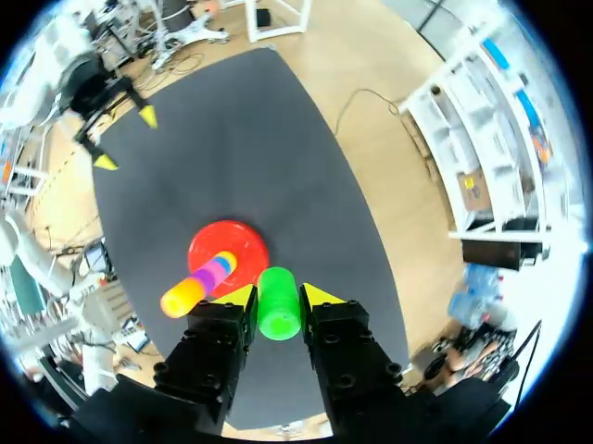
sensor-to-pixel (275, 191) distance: 0.412 metres.
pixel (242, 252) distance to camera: 0.383 metres.
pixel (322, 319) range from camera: 0.091 metres.
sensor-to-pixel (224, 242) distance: 0.382 metres.
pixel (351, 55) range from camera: 1.199 metres.
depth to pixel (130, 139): 0.390 metres.
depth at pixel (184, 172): 0.401 metres.
